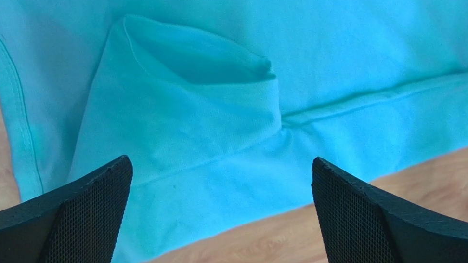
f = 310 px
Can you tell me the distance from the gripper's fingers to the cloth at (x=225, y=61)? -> roughly 0.130 metres
